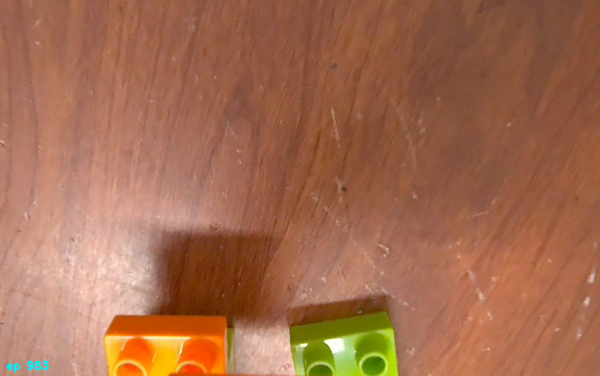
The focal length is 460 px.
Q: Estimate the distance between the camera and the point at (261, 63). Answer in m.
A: Its depth is about 0.124 meters.
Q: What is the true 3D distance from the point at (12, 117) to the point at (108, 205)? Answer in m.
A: About 0.034 meters.
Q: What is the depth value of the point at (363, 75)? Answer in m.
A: The camera is 0.126 meters from the point at (363, 75).
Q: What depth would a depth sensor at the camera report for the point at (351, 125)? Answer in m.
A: Looks like 0.129 meters.
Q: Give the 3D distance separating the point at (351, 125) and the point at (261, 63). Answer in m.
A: Just about 0.028 meters.
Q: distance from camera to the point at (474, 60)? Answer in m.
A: Close to 0.126 meters.
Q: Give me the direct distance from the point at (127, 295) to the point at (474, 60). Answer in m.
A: I'd say 0.119 meters.
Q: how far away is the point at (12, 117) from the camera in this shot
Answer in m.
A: Maybe 0.124 meters.
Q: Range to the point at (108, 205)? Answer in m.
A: About 0.132 meters.
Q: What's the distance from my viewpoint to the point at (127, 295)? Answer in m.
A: 0.140 meters or so.
